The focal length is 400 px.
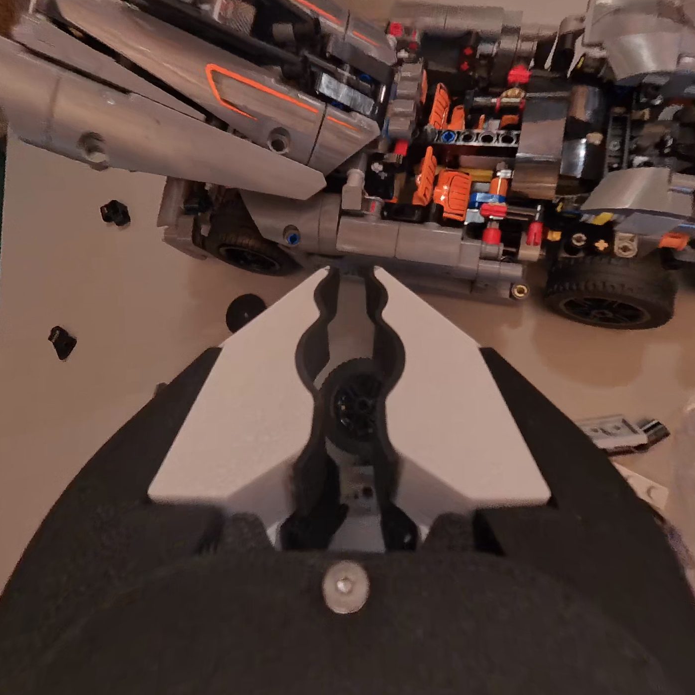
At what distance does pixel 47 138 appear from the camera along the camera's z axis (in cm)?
11.9

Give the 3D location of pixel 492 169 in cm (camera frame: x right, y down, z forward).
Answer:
(6.5, -8.0, 17.1)

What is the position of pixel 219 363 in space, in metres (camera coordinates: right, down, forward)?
(-0.028, 0.003, 0.090)

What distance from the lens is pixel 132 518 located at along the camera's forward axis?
63mm

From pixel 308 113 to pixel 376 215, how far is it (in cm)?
4.5

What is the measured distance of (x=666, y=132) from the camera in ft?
0.466

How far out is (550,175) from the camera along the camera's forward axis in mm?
145

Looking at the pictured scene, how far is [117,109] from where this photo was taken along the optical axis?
119 mm

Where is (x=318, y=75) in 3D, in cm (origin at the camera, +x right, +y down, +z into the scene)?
(-1.0, -10.0, 13.6)

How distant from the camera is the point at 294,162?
0.453 feet

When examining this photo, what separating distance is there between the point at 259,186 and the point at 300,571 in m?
0.124

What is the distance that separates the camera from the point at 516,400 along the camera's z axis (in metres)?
0.082

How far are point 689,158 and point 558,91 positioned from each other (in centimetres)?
5.5

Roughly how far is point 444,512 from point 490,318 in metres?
0.135

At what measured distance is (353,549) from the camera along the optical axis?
0.191 meters

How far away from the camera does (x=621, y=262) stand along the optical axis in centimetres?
13.9
